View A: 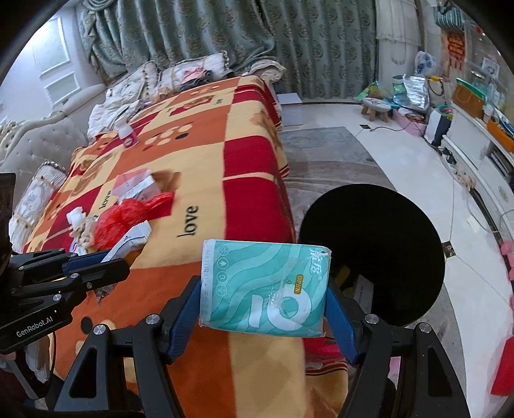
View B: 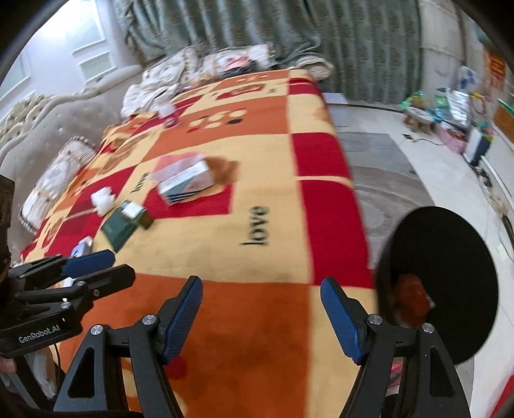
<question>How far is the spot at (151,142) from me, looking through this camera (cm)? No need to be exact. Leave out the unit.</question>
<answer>44</answer>
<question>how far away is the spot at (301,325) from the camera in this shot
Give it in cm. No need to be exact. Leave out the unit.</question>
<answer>14</answer>
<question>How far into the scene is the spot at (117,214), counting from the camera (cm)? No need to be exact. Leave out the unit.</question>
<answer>26</answer>
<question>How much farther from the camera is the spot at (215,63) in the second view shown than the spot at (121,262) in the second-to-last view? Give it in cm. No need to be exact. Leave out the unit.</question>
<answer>106</answer>
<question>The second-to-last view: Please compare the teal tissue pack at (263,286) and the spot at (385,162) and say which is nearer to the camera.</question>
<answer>teal tissue pack at (263,286)</answer>
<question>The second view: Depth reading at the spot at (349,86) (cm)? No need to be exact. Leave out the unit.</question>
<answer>143</answer>
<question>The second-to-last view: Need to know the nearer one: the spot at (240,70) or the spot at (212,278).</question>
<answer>spot at (212,278)</answer>
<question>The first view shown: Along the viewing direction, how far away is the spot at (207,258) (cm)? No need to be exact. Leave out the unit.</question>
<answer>11</answer>
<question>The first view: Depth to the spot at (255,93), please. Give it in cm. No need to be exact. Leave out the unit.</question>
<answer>57</answer>
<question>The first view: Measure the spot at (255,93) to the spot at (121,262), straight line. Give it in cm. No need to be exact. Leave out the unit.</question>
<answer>67</answer>
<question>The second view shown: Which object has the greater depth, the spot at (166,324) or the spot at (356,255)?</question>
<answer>spot at (356,255)</answer>
